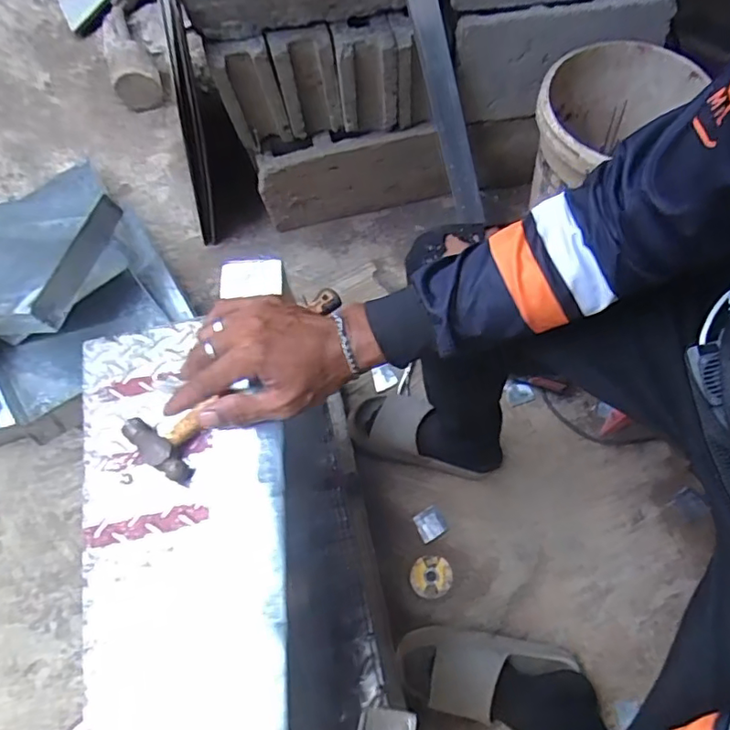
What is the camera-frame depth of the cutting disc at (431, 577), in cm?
91.0
